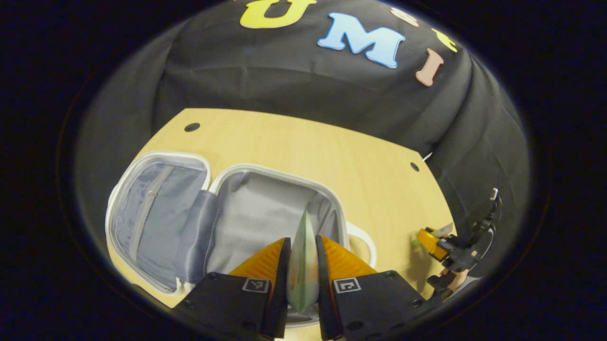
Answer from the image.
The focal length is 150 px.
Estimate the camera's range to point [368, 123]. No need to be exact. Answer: 77 cm
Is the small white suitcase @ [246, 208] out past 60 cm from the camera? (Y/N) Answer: N
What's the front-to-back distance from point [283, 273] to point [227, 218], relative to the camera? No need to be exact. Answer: 17 cm
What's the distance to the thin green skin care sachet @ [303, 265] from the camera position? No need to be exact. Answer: 8 cm
